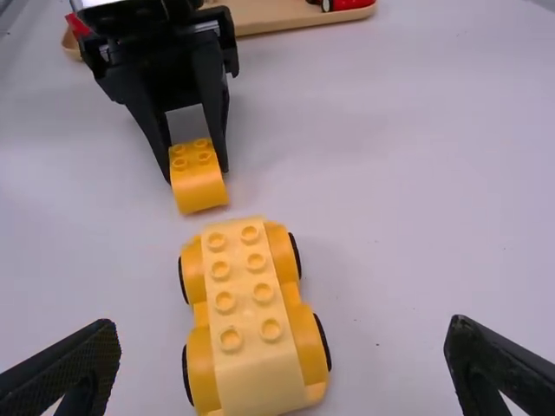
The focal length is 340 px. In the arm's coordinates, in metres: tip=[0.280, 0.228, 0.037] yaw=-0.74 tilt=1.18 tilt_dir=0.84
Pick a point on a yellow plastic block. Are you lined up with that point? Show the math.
Yellow plastic block: pixel (195, 173)
Spot straight below the gripper: (285, 380)
Offset right in the image ≈ -0.055 m
Offset up in the image ≈ 0.124 m
Image right, in the arm's axes = (cos(yaw), sin(yaw)) = (cos(-0.74), sin(-0.74)) = (0.738, -0.674)
Image up, in the arm's axes = (-sin(yaw), cos(yaw)) = (0.674, 0.738)
Move = offset right × image right + offset up × image up = -0.055 × (0.738, -0.674) + 0.124 × (0.674, 0.738) = (0.043, 0.129) m
New position = tip + move = (0.280, 0.228) + (0.043, 0.129) = (0.323, 0.357) m
Distance to move = √(0.043² + 0.129²) = 0.136 m
Lined up (within 0.02 m)? 0.136 ≥ 0.02, so no
